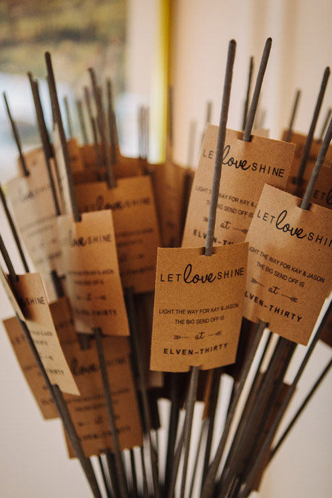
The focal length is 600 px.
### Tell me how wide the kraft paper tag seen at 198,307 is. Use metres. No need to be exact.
The breadth of the kraft paper tag seen at 198,307 is about 0.06 m.

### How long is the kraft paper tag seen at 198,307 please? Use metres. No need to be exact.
The estimated length of the kraft paper tag seen at 198,307 is 0.08 m.

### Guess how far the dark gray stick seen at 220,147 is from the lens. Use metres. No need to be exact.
The depth at the dark gray stick seen at 220,147 is 0.35 m.

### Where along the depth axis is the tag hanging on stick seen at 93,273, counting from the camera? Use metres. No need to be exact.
The estimated depth of the tag hanging on stick seen at 93,273 from the camera is 0.45 m.

